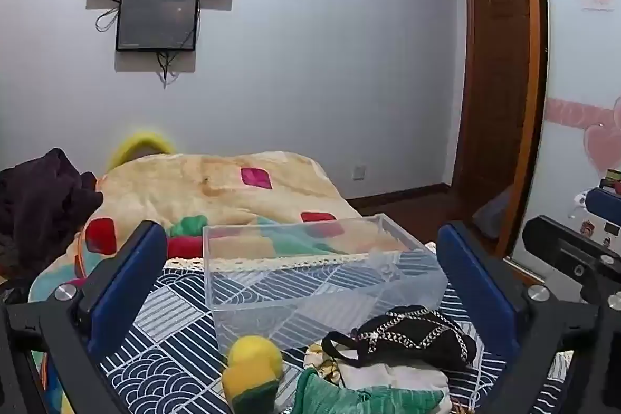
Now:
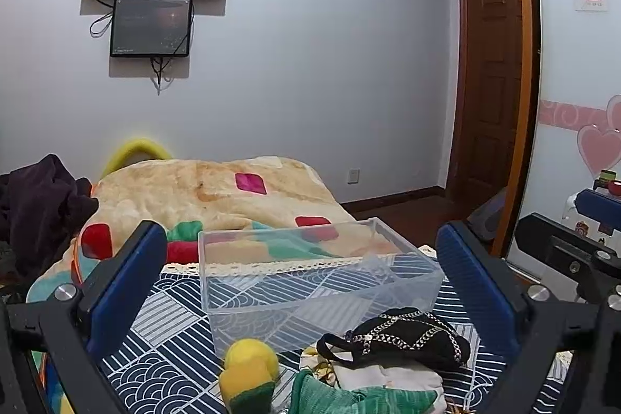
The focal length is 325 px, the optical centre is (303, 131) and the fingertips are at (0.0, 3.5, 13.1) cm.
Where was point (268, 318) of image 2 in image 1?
[272, 315]
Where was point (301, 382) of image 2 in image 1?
[305, 380]
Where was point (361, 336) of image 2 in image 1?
[366, 334]
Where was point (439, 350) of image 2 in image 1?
[445, 349]
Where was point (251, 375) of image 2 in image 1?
[255, 373]
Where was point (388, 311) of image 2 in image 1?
[394, 309]
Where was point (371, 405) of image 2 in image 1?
[376, 404]
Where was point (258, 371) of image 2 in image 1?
[262, 368]
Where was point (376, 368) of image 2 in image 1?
[381, 367]
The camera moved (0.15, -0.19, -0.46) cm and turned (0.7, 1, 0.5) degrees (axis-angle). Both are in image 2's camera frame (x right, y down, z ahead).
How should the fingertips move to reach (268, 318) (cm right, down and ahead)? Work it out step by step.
In image 1: (272, 315)
Lens distortion: too large to triangulate
Depth ≈ 25.3 cm
Right of the camera ≈ -3.1 cm
Down from the camera ≈ 16.6 cm
From the fingertips = (right, down, depth) − fingertips = (-3.1, 16.6, 25.3) − (0.0, 3.5, 13.1) = (-3.1, 13.1, 12.2) cm
Would closing now pinch that exact spot? no
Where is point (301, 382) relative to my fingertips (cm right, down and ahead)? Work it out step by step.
In image 1: (305, 380)
Lens distortion: too large to triangulate
Depth ≈ 17.4 cm
Right of the camera ≈ -0.1 cm
Down from the camera ≈ 17.2 cm
From the fingertips = (right, down, depth) − fingertips = (-0.1, 17.2, 17.4) − (0.0, 3.5, 13.1) = (-0.1, 13.7, 4.3) cm
Would closing now pinch that exact spot? no
